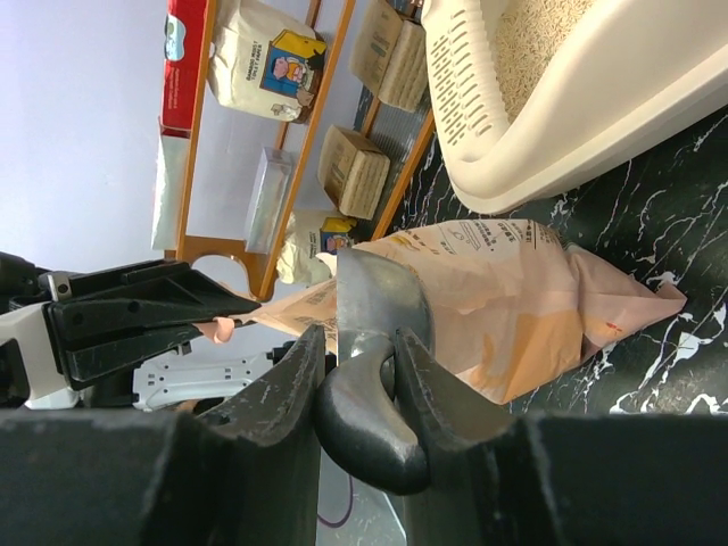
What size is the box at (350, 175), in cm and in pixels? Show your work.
Actual size ≈ 12.5 cm
Edge pixels: (340, 211), (362, 135)
Size in the image = sqrt((362 - 340)^2 + (211 - 135)^2) = 79 px
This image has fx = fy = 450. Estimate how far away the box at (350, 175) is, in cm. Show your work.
Distance = focal length * actual size / size in the image = 450 * 12.5 / 79 = 71.2 cm
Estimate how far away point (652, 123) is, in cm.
25.0
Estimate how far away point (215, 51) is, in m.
0.51
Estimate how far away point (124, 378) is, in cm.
61.6
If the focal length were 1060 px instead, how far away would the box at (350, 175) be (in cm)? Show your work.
Distance = focal length * actual size / size in the image = 1060 * 12.5 / 79 = 167.7 cm
